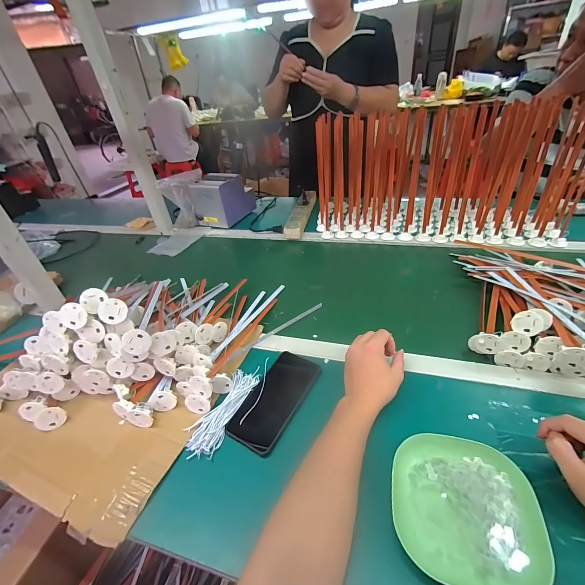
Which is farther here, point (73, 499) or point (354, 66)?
point (354, 66)

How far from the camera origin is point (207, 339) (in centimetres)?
54.5

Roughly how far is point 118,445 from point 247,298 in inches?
14.01

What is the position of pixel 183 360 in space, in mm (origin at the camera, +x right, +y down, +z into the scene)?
(-180, 112, 501)

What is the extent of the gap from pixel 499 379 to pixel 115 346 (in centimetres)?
58.2

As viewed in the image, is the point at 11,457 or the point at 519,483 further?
the point at 11,457

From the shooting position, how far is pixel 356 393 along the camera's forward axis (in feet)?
1.330

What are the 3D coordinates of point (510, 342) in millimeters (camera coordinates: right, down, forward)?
(334, 77, 464)

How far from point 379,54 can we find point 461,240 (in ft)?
2.543

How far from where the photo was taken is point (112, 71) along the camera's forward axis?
784mm

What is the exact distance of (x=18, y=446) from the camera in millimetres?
448

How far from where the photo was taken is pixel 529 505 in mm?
316

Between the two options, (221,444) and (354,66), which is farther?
(354,66)

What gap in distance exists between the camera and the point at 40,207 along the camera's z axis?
4.531 feet

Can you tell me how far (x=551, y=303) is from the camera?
0.506 metres

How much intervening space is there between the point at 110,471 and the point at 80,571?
2.026 ft

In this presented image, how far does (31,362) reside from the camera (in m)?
0.499

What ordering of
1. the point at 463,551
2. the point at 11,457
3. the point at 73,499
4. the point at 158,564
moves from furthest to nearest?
the point at 158,564 > the point at 11,457 > the point at 73,499 > the point at 463,551

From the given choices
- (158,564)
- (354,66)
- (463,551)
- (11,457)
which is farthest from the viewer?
(354,66)

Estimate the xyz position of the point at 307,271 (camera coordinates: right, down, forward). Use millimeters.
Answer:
(37, -54, 769)

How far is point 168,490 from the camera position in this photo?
1.263 feet

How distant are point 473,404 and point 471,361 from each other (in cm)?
9.5

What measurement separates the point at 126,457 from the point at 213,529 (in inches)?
6.55
